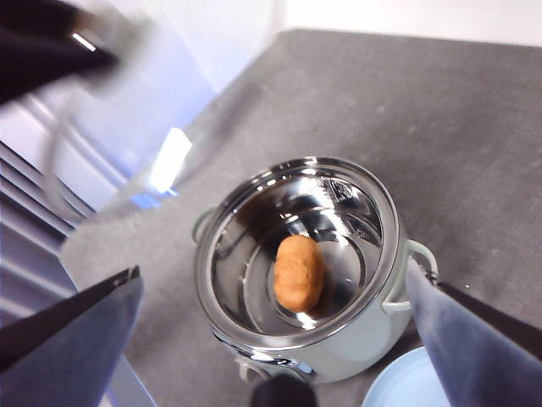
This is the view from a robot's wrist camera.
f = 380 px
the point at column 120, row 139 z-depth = 151 centimeters
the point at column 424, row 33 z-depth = 75 centimeters
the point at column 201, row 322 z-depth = 56 centimeters
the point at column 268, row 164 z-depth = 71 centimeters
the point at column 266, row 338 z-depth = 37 centimeters
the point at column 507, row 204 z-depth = 48 centimeters
